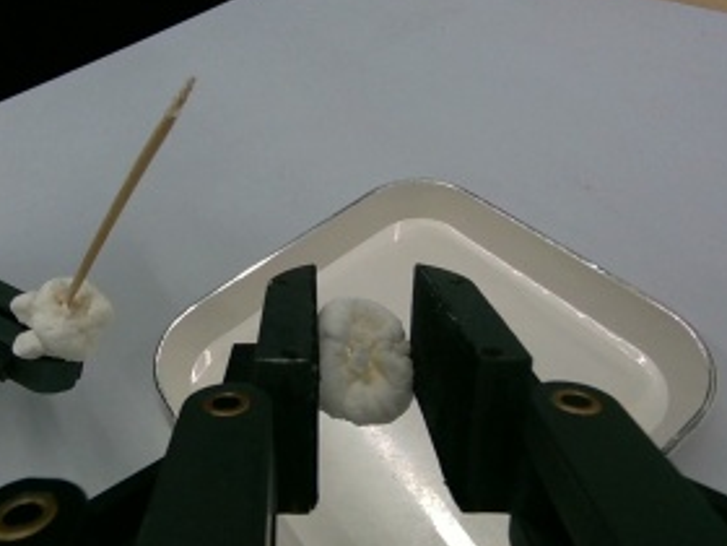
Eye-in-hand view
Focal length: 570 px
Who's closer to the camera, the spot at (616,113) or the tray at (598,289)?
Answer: Comparing how far the spot at (616,113) and the tray at (598,289) are from the camera, the nearer is the tray at (598,289).
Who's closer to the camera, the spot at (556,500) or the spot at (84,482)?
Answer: Comparing how far the spot at (556,500) and the spot at (84,482) are from the camera, the nearer is the spot at (556,500).
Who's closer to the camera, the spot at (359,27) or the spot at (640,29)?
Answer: Comparing how far the spot at (359,27) and the spot at (640,29) are from the camera, the nearer is the spot at (640,29).
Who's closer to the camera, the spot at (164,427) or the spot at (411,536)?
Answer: Comparing how far the spot at (164,427) and the spot at (411,536) are from the camera, the nearer is the spot at (411,536).
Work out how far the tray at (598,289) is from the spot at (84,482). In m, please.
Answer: In the real scene, the tray at (598,289) and the spot at (84,482) are separated by 0.199 m, point to point.
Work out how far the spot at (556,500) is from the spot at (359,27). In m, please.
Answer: Between the spot at (556,500) and the spot at (359,27), the distance is 0.415 m.
